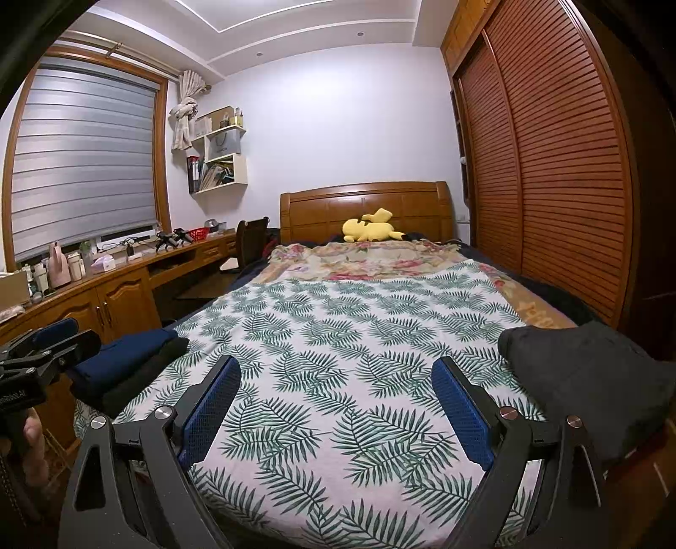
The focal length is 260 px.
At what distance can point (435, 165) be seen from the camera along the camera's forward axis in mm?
1746

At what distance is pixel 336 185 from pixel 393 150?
19.61 inches

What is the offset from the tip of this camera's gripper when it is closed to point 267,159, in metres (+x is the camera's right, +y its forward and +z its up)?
(-0.539, 1.645, 0.948)

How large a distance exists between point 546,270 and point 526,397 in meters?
0.521

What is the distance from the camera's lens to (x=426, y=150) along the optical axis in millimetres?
1722

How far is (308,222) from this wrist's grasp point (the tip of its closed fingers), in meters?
1.739

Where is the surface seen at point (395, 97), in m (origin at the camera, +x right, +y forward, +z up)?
(0.419, 1.629, 1.400)

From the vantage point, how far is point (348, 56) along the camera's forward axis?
154.6cm

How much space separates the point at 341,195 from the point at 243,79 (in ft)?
4.448

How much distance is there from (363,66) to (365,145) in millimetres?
724

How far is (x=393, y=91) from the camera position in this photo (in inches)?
63.58

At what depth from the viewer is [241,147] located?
1750 mm

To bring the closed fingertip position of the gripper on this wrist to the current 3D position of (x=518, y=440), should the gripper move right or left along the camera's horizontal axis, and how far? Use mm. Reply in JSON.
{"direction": "right", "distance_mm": 51}

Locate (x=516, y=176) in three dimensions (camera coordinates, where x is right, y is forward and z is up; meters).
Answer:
(0.558, 0.658, 0.337)

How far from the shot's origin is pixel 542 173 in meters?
0.518

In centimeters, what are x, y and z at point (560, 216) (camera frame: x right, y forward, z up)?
(55.8, 48.7, 16.9)

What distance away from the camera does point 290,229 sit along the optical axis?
1806 millimetres

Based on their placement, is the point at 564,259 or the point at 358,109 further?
the point at 358,109

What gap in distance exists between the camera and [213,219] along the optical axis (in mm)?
1874

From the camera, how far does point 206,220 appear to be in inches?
74.08

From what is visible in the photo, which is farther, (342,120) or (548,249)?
(342,120)

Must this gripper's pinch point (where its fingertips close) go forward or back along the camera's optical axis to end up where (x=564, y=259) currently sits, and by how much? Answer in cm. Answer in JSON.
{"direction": "forward", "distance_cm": 36.4}

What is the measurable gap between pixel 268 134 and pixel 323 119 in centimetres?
42.8

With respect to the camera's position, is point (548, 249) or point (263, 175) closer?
point (548, 249)

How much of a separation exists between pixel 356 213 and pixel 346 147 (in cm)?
50.7
